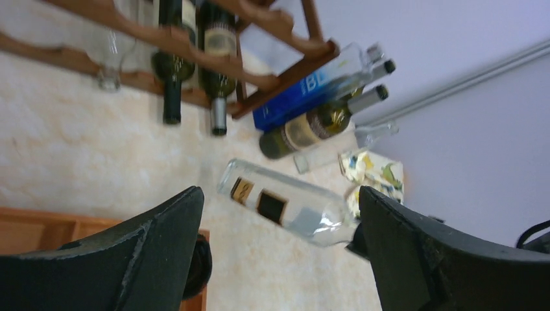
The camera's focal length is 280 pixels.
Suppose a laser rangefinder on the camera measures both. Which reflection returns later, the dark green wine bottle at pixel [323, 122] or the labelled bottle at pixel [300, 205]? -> the dark green wine bottle
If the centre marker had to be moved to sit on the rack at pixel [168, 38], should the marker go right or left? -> left
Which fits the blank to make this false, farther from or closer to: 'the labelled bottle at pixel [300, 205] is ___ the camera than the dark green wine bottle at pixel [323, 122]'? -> farther from
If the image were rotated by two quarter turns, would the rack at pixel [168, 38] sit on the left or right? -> right
